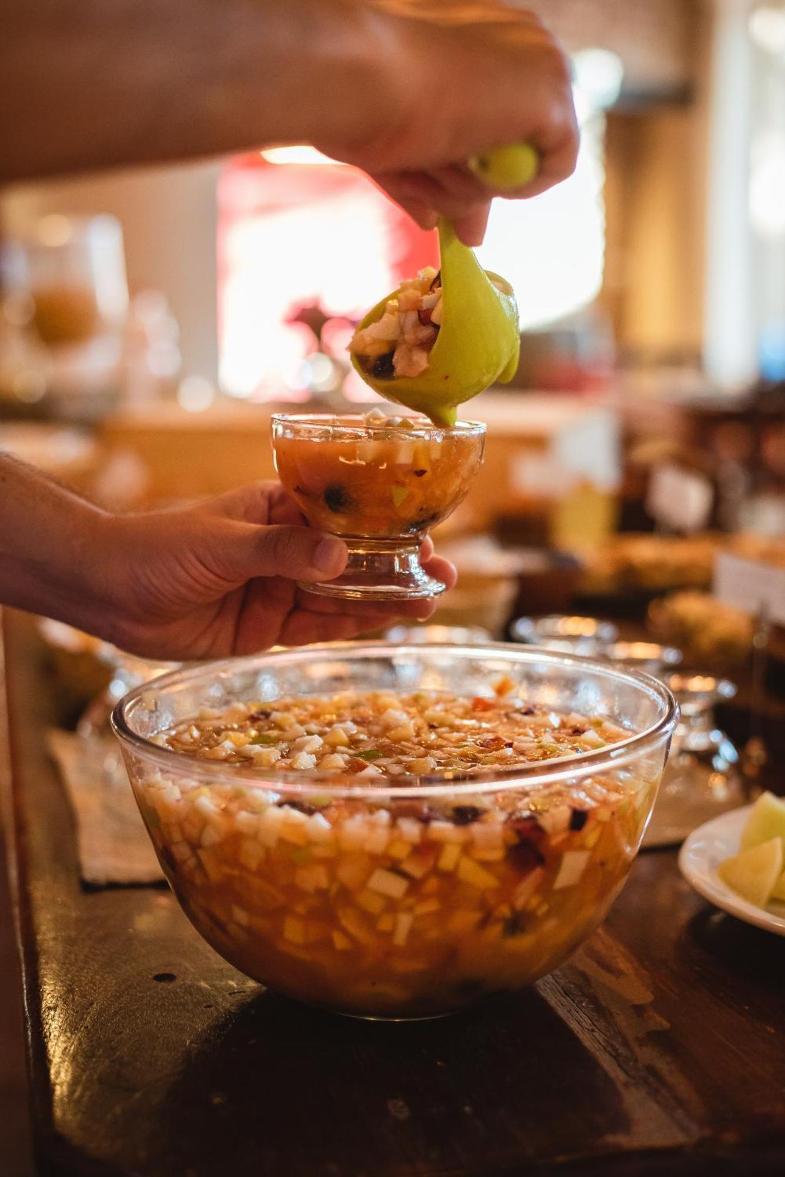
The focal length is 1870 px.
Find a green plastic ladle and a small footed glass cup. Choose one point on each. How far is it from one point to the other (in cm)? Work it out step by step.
Green plastic ladle: at (464, 318), depth ≈ 85.1 cm
Small footed glass cup: at (377, 491), depth ≈ 86.8 cm
Offset across the image ≈ 8.7 cm
Depth offset = 86.8 - 85.1 = 1.7 cm
Straight-line distance = sqrt(offset across the image^2 + depth offset^2) = sqrt(8.7^2 + 1.7^2) = 8.9 cm
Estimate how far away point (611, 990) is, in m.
0.833
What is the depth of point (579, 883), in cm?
77.6
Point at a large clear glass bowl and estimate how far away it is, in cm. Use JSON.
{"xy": [400, 839], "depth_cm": 74.6}
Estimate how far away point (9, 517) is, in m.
0.937
